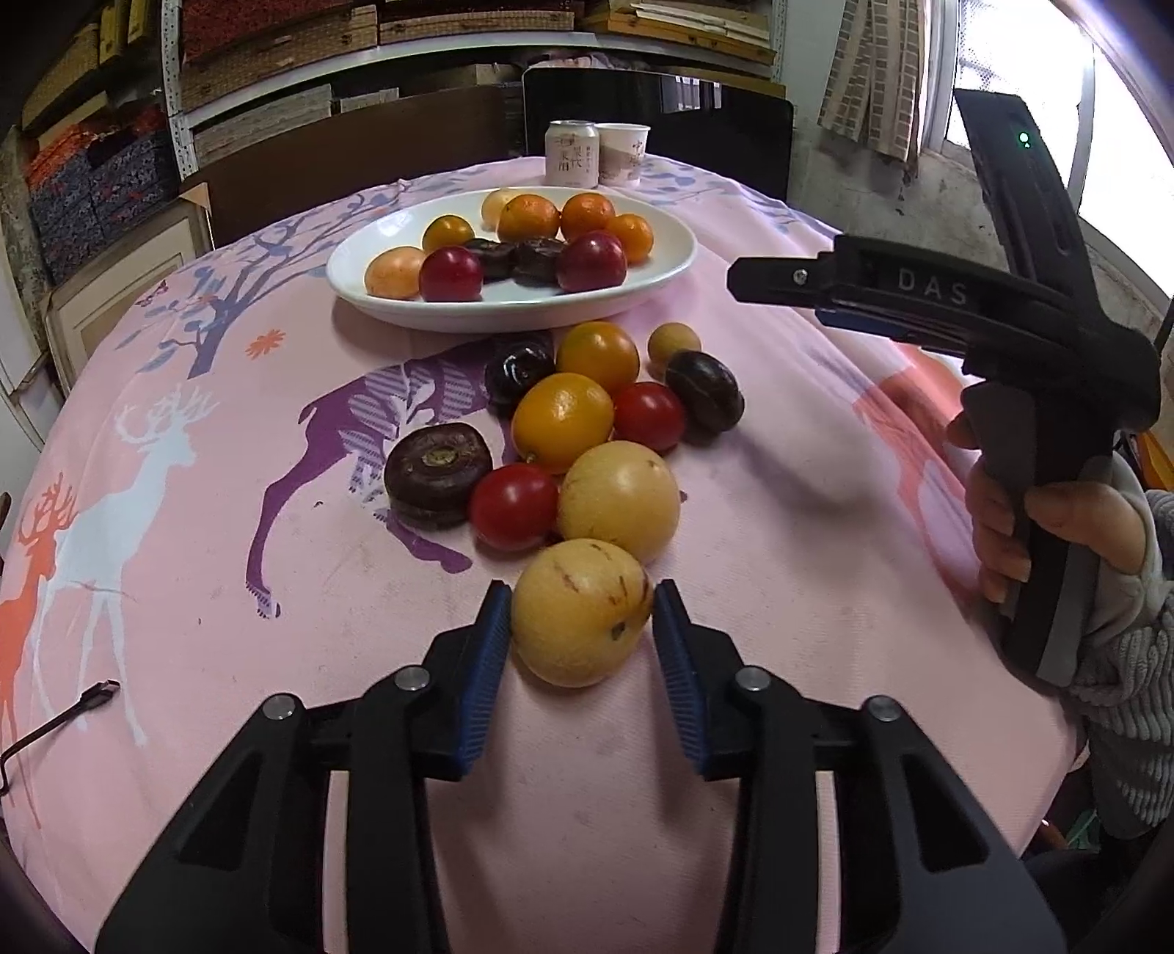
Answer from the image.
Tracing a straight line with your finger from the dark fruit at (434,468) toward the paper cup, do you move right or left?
right
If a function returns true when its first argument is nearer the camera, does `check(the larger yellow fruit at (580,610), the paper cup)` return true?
yes
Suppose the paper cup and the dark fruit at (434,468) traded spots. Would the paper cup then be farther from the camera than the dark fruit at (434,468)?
no
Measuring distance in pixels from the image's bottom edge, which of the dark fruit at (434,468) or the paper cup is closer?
the dark fruit
